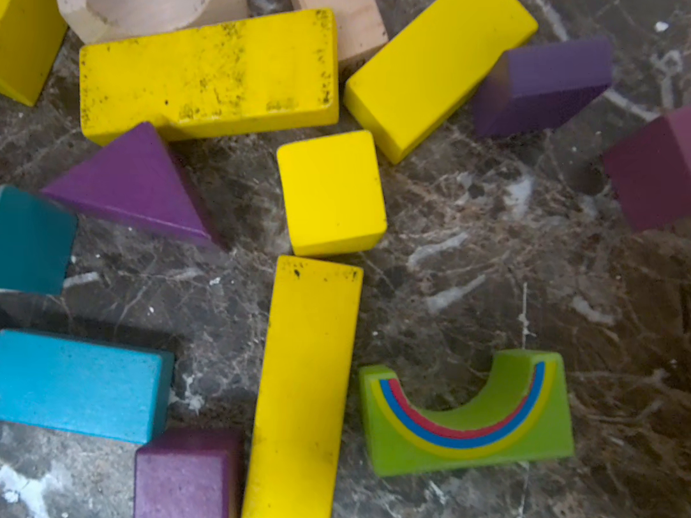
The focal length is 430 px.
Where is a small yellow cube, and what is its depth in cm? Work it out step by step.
Pixel: (330, 193)
Opposite edges: (285, 204), (381, 187)
Size in pixels = sqrt((381 - 285)^2 + (204 - 187)^2) = 97 px
Actual size: about 3.0 cm
Depth = focal length * actual size / size in pixels = 430 * 3.0 / 97 = 13.3 cm
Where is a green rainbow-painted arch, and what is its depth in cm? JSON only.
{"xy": [467, 420], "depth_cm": 13.4}
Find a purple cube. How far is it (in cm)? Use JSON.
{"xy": [184, 490], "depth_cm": 13.0}
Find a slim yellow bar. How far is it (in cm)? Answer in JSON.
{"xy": [300, 402], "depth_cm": 14.3}
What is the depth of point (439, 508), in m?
0.154
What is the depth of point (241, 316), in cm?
16.1
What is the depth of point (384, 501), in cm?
15.6
